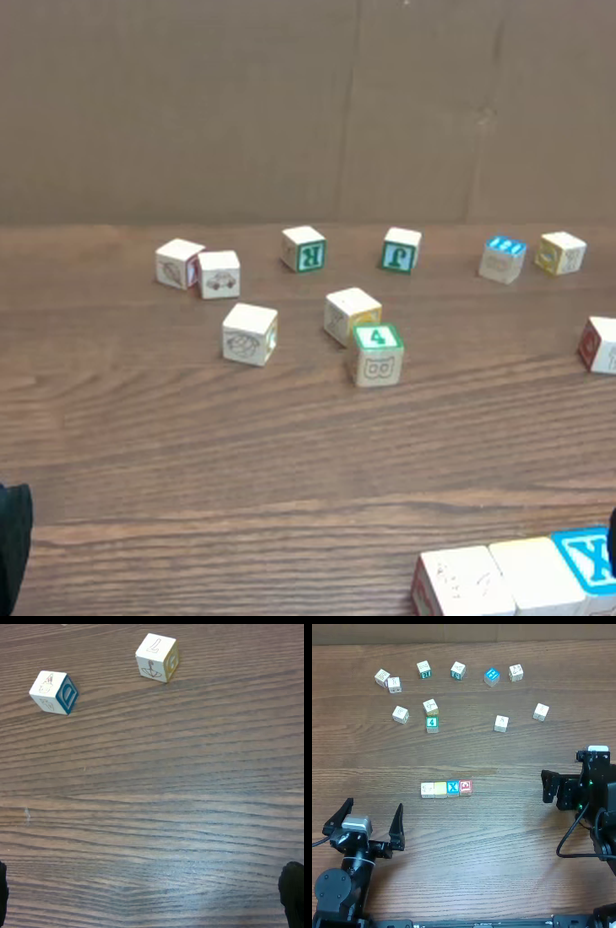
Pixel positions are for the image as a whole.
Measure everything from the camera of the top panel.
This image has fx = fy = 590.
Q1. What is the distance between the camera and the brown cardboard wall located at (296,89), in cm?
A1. about 57.1 cm

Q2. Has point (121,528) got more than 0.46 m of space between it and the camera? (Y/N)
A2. N

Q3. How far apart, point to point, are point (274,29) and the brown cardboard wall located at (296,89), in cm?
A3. about 5.7 cm

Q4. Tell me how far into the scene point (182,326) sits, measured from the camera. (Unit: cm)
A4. about 44.1 cm

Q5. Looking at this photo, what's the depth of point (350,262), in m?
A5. about 0.556 m

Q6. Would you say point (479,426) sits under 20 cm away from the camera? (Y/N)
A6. N

